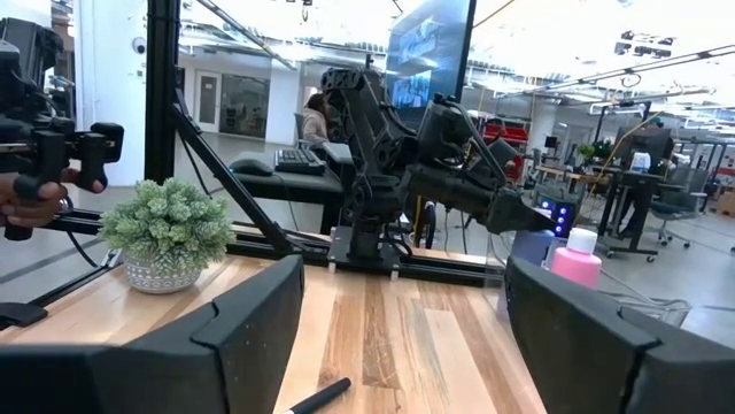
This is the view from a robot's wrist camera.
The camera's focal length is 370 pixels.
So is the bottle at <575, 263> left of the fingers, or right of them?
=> right
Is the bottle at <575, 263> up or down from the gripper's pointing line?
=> down
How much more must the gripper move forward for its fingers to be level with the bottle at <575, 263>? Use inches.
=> 10.5
